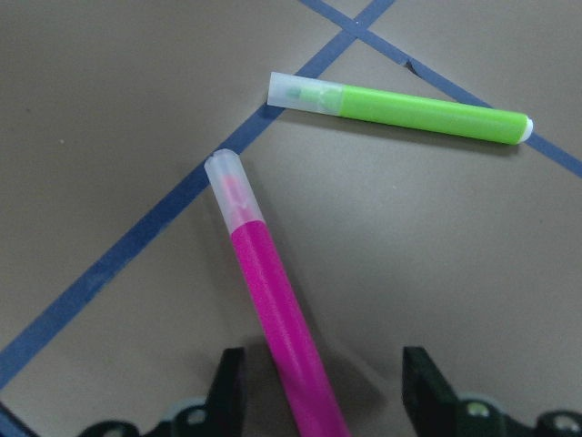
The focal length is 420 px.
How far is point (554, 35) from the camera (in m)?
0.268
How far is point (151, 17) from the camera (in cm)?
22.8
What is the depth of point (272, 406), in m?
0.153
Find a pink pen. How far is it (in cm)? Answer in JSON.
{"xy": [318, 416], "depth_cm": 14.1}
